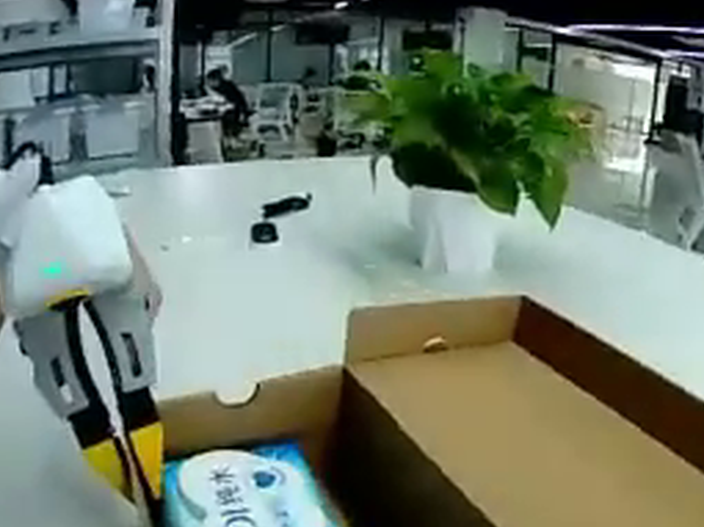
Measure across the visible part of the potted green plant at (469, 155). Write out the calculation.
True span ≈ 25.9 cm
Endpoints: (408, 184), (573, 107)
Span in the image = √((573 - 408)² + (184 - 107)²) = 182 px
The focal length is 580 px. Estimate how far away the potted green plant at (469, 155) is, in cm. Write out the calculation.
Depth = focal length × true span / span in the image = 580 × 25.9 / 182 = 82.5 cm
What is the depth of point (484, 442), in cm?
32.6
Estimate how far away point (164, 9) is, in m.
1.930
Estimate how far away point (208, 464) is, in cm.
32.4
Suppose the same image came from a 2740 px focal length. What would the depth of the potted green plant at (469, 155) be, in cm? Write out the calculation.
Depth = focal length × true span / span in the image = 2740 × 25.9 / 182 = 389.9 cm
